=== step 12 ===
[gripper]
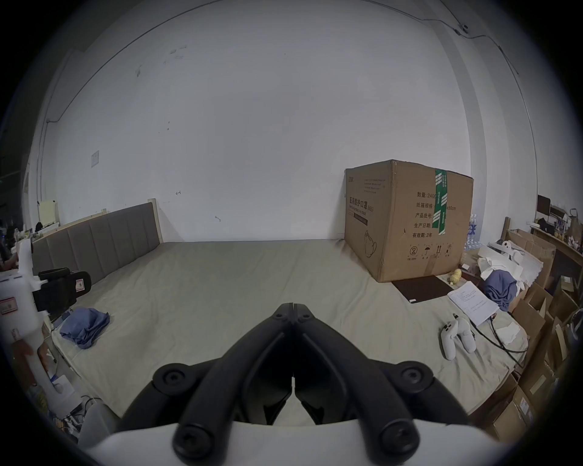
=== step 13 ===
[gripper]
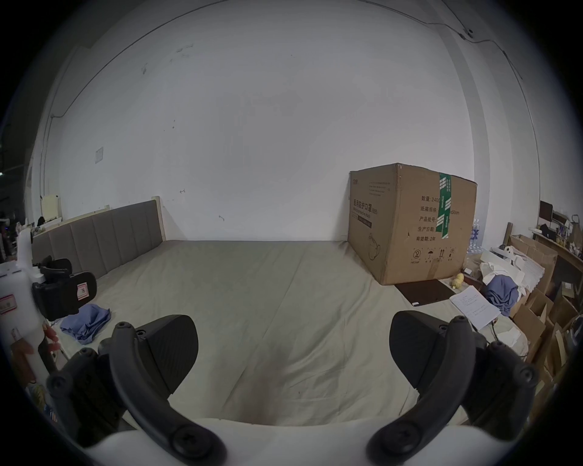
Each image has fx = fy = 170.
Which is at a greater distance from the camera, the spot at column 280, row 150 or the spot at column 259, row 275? The spot at column 280, row 150.
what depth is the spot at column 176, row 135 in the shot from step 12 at Approximately 100 centimeters.
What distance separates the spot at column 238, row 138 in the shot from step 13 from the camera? Approximately 104 centimeters.
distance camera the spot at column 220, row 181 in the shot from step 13 Approximately 113 centimeters.
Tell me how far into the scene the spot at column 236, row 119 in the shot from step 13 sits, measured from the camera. Approximately 100 centimeters.
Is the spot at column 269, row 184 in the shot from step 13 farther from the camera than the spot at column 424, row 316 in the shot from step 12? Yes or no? Yes.
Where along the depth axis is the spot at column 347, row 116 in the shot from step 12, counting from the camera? Approximately 98 centimeters.
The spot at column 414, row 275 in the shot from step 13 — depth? Approximately 62 centimeters.
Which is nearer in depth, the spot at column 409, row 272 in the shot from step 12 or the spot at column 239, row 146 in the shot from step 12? The spot at column 409, row 272 in the shot from step 12.
